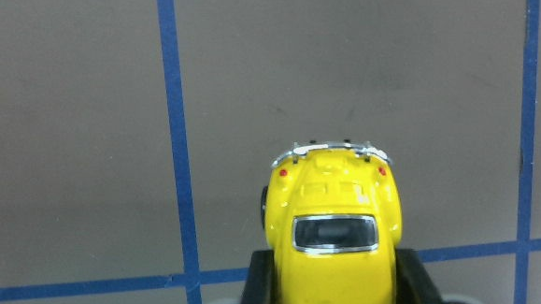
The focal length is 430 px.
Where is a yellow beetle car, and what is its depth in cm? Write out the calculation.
Position in the image: (331, 204)
Opposite edges: (268, 243), (399, 240)
Apparent size = sqrt((399 - 268)**2 + (243 - 240)**2) = 131 px
Actual size ~ 4.3 cm
Depth = focal length * actual size / apparent size = 430 * 4.3 / 131 = 14.1 cm
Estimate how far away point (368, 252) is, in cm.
12.8
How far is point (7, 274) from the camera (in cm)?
28.9
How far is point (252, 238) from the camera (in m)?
0.300
